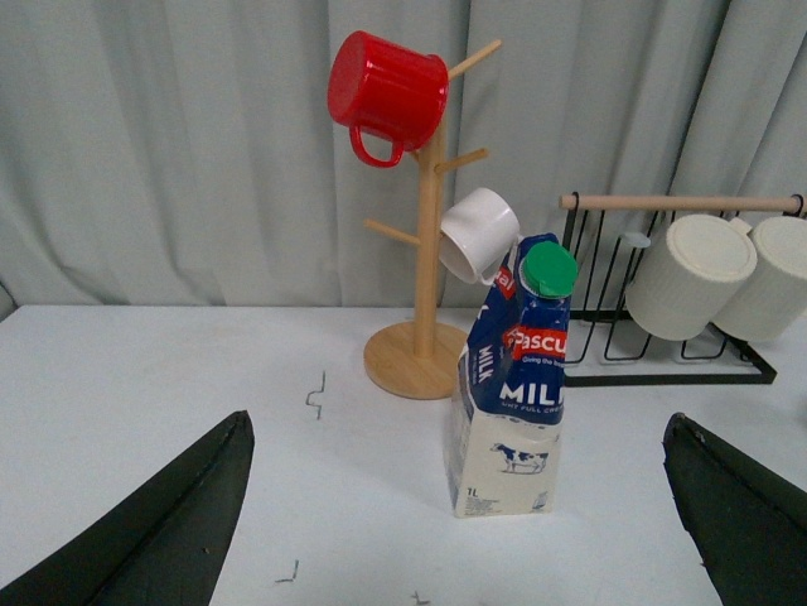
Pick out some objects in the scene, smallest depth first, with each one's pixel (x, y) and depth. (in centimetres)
- blue milk carton: [503, 429], 31.7 cm
- red mug: [396, 94], 35.2 cm
- white cup: [689, 274], 41.5 cm
- white cup: [774, 296], 43.6 cm
- white cup: [479, 229], 46.3 cm
- wooden mug tree: [418, 359], 52.4 cm
- black dish rack: [607, 347], 54.2 cm

